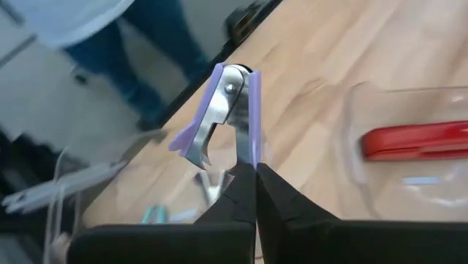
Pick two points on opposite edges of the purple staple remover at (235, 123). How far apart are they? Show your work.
Actual size ≈ 3.9 cm
Endpoints: (200, 102), (261, 138)
Size in pixels = √((261 − 200)² + (138 − 102)²) = 71 px
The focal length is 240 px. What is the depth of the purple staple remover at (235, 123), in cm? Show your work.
Distance from the camera = focal length × actual size / size in pixels = 240 × 3.9 / 71 = 13.2 cm
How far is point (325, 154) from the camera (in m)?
0.36
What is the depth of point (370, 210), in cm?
32.8
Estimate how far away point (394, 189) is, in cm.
33.5
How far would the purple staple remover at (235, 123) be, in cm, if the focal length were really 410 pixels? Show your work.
Distance from the camera = focal length × actual size / size in pixels = 410 × 3.9 / 71 = 22.5 cm
